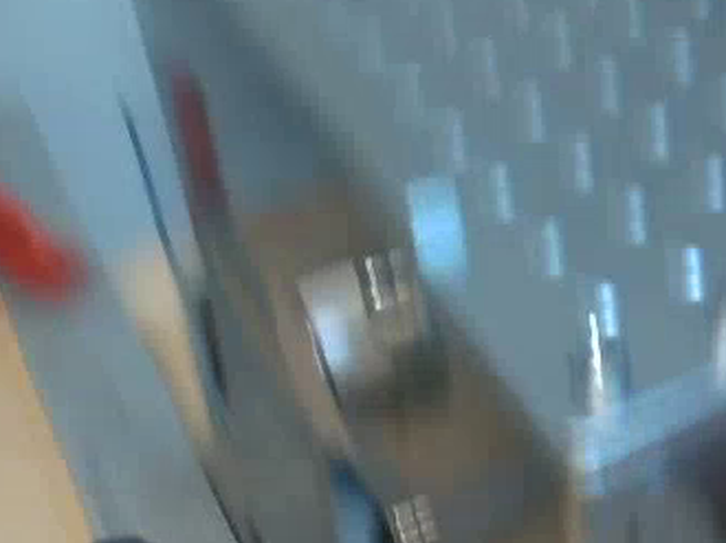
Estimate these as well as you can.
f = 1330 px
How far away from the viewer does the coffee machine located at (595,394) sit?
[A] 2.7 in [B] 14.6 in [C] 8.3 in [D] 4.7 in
C
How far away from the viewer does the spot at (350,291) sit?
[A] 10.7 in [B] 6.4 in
A
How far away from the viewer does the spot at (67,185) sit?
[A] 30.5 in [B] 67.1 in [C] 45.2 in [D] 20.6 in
A
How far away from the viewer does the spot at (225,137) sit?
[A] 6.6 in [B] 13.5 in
B
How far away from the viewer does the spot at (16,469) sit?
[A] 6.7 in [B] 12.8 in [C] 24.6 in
C
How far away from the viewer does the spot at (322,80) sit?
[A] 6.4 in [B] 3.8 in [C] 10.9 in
C
